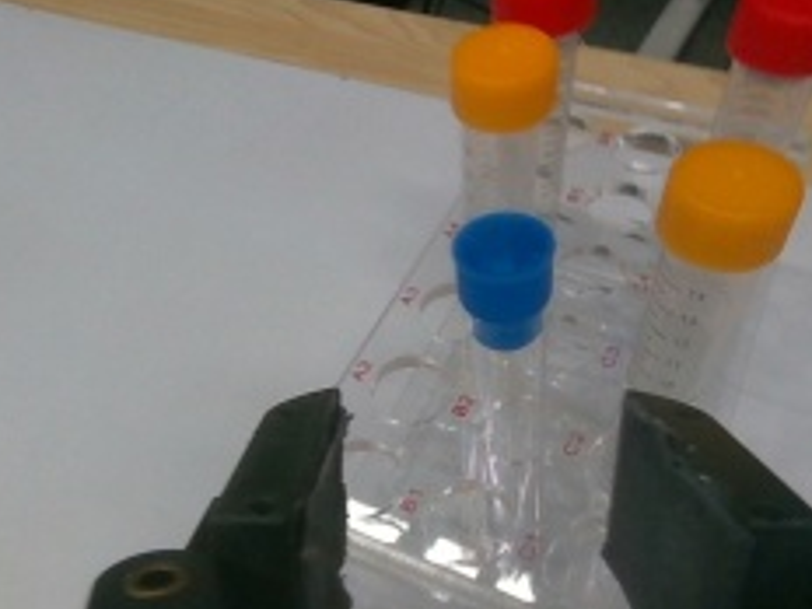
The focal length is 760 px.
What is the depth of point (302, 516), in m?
0.075
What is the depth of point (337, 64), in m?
0.398
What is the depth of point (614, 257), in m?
0.182
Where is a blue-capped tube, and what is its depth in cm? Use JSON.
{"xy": [505, 292], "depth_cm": 12.1}
